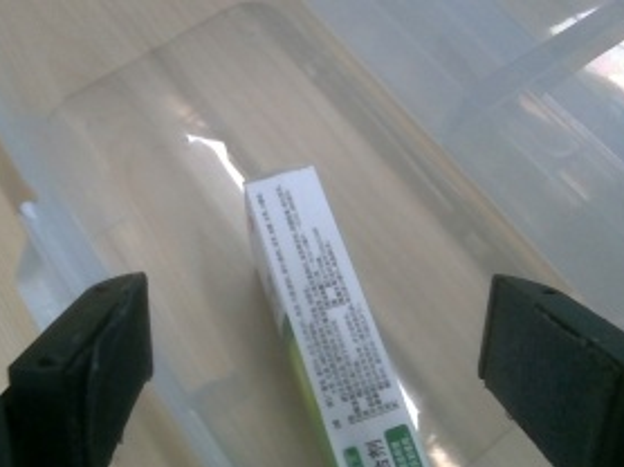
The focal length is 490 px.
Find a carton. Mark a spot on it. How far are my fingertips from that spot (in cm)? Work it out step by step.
Where the fingertips would meet: pixel (309, 297), depth ≈ 11.2 cm
Carton: pixel (344, 380), depth ≈ 15.7 cm
Forward = object depth − fingertip depth = 15.7 − 11.2 = 4.5 cm
Right of the fingertips ≈ 1.5 cm
Down from the fingertips ≈ 2.9 cm
Straight-line distance = √(forward² + right² + down²) = √(4.5² + 1.5² + 2.9²) = 5.6 cm
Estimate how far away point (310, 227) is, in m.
0.173
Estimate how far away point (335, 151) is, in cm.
29.5
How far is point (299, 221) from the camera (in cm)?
17.4
